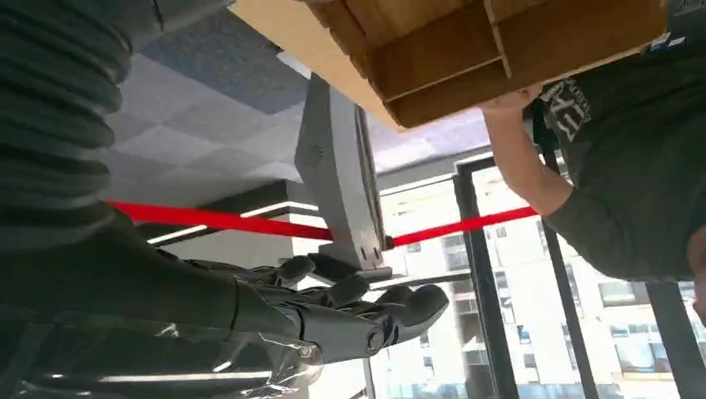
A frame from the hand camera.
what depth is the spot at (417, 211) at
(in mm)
3966 mm.
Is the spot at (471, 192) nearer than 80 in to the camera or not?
No.
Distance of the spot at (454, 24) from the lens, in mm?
284 mm.
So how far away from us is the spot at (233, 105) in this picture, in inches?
81.2 in.
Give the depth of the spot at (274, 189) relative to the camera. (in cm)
358.0 cm.
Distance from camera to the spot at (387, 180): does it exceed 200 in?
No.
